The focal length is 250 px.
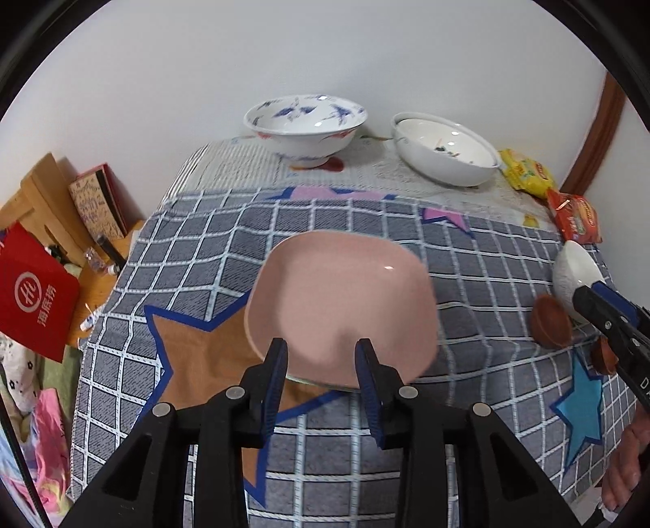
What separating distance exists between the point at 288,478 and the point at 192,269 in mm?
213

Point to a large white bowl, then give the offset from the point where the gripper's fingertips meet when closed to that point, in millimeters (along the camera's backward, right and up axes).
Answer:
[447,150], offset (-255, 241, 288)

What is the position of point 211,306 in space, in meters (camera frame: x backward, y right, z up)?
(-0.203, -0.096, -0.021)

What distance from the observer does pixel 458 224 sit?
290 millimetres

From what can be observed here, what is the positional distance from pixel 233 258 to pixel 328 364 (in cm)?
13.7

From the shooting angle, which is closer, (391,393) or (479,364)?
(391,393)

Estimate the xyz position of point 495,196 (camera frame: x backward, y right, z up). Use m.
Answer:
(-0.343, 0.307, 0.151)

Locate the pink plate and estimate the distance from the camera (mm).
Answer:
[345,300], 212 mm

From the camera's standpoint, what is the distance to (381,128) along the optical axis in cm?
41.1

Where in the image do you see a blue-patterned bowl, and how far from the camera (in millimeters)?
(305,125), 377 millimeters

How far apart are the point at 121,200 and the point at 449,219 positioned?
747 mm

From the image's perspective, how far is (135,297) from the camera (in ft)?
0.700

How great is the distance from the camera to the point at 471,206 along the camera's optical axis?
30.8 cm

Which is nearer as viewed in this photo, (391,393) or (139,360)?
(391,393)

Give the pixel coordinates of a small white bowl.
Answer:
(573, 271)

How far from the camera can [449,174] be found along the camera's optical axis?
30.2 centimetres

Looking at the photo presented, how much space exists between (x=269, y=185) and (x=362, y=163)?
15.4 cm

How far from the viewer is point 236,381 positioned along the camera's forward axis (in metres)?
0.180

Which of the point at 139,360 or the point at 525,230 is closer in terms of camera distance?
the point at 139,360

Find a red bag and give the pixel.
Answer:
(37,288)

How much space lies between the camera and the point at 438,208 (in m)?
0.296

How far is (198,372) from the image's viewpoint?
179 millimetres
